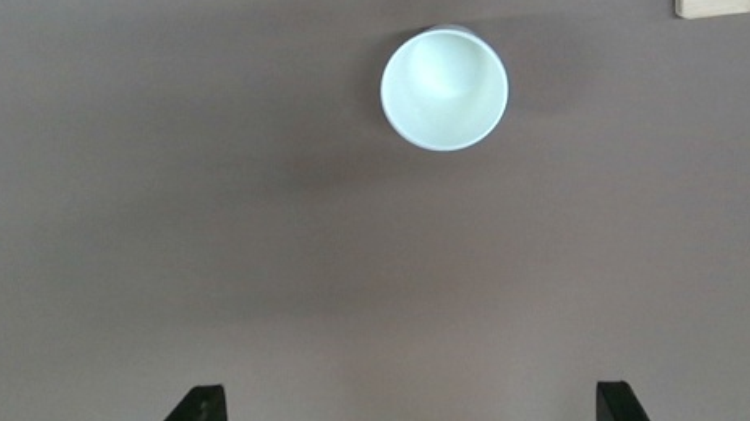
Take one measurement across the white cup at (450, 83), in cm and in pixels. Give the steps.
Real size ≈ 8.0 cm
Edges: (400, 134), (488, 46)
Size in the image = sqrt((488 - 400)^2 + (134 - 46)^2) = 124 px
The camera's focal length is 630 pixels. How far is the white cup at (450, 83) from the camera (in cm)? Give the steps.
Distance from the camera = focal length * real size / size in the image = 630 * 8.0 / 124 = 40.6 cm
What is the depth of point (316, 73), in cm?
46.1
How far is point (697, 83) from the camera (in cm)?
45.7
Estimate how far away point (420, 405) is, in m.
0.575
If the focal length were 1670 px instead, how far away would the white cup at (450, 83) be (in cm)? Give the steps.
Distance from the camera = focal length * real size / size in the image = 1670 * 8.0 / 124 = 107.7 cm
